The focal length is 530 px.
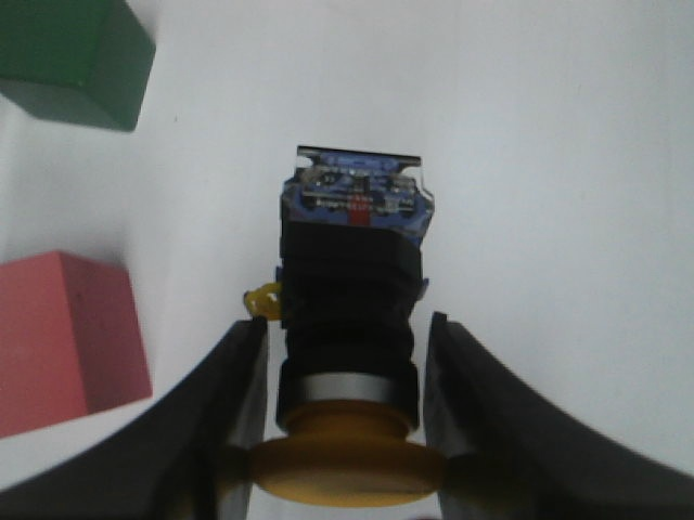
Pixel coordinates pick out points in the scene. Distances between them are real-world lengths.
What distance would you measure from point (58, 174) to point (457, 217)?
0.191 metres

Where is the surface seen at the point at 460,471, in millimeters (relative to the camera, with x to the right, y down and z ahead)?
(19, 40, 91)

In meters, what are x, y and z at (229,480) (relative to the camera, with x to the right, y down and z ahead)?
(-0.019, 0.040, 0.088)

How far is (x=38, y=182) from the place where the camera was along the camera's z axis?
257 mm

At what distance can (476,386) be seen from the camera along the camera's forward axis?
0.088 metres

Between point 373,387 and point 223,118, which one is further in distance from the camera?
point 223,118

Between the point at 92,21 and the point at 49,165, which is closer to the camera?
the point at 92,21

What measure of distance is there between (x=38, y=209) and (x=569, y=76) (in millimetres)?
262

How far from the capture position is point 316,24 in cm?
27.0

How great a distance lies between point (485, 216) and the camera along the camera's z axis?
24.9 cm

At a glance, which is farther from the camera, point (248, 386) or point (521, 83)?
point (521, 83)

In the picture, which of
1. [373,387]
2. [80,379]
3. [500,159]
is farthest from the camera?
[500,159]

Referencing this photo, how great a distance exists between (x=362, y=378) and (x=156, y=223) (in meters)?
0.182

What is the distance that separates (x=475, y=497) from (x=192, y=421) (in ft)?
0.146

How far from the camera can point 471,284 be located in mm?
244

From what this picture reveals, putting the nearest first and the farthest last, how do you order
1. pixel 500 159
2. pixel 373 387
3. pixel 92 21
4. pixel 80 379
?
pixel 373 387 → pixel 80 379 → pixel 92 21 → pixel 500 159

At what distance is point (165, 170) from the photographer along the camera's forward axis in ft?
0.843

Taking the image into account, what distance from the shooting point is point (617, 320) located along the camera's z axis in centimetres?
23.9

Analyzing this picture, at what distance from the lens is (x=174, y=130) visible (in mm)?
261

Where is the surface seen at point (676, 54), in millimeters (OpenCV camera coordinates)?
(159, -88, 259)

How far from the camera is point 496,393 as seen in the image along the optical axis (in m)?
0.084

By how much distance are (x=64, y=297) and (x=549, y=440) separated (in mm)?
172

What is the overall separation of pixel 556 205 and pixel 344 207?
0.515ft
